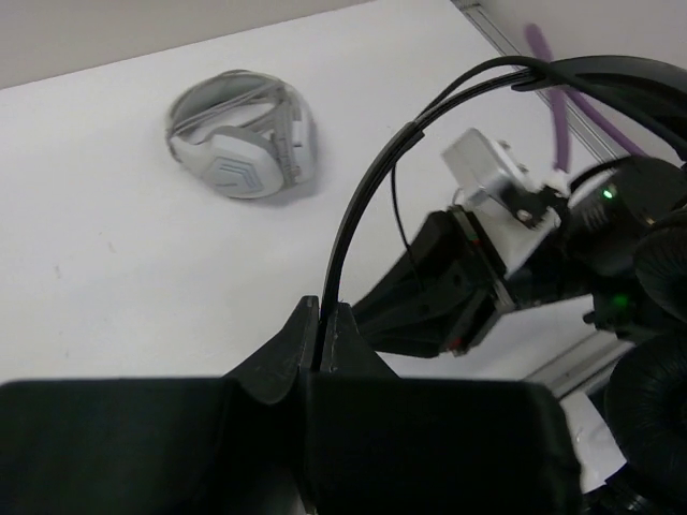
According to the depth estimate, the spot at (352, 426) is 3.2 centimeters from the camera.
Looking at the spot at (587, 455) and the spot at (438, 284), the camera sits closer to the spot at (438, 284).
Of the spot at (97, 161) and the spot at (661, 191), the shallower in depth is the spot at (661, 191).
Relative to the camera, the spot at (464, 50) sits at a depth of 76.9 centimeters.
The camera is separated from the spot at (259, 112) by 61.3 centimeters.
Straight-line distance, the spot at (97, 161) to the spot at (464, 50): 64.3 centimeters.
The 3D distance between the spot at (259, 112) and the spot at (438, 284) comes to 45.6 centimeters.
